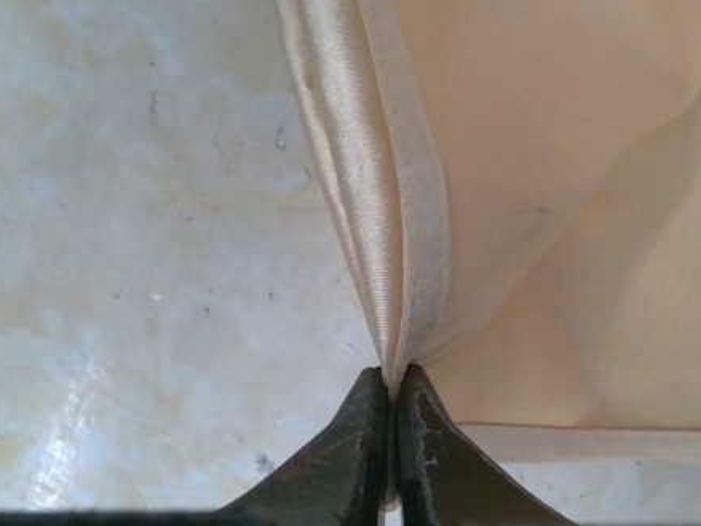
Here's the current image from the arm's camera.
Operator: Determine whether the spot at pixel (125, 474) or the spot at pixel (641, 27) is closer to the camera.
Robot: The spot at pixel (641, 27)
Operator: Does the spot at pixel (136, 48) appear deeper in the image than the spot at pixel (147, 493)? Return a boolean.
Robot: False
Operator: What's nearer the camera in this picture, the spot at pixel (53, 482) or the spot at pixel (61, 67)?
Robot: The spot at pixel (61, 67)
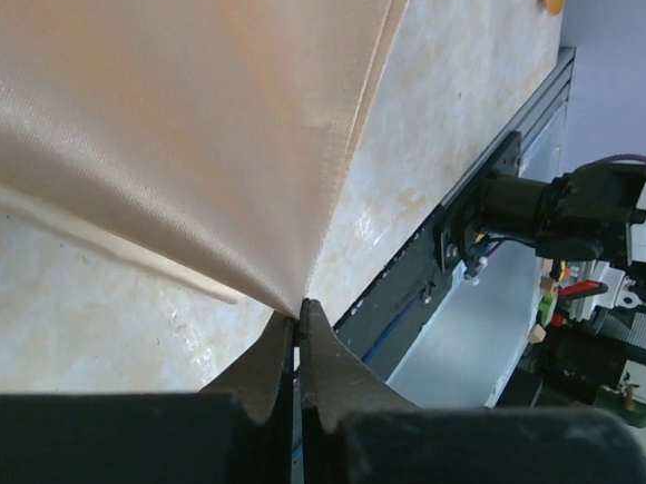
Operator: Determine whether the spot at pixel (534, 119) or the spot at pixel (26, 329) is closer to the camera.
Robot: The spot at pixel (26, 329)
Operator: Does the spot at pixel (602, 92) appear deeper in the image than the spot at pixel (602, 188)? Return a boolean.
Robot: True
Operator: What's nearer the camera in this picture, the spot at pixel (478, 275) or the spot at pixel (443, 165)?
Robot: The spot at pixel (443, 165)
